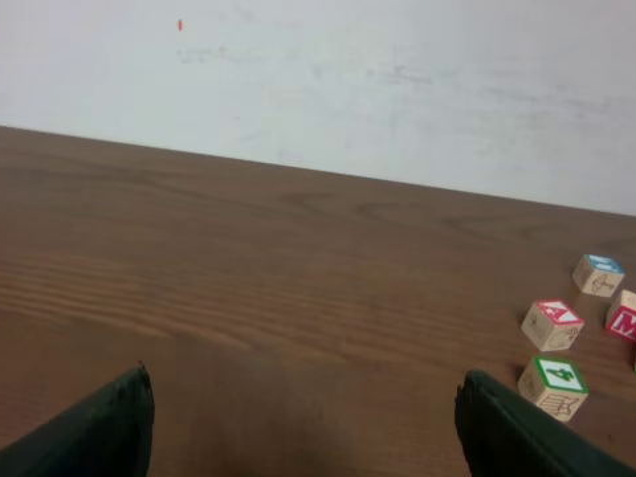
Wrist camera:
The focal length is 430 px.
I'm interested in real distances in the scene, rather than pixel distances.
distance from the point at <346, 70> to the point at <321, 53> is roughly 4 centimeters
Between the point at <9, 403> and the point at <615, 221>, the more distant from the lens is the point at <615, 221>.
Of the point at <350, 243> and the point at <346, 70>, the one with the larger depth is the point at <346, 70>.
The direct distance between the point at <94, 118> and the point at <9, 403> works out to 45 centimeters.
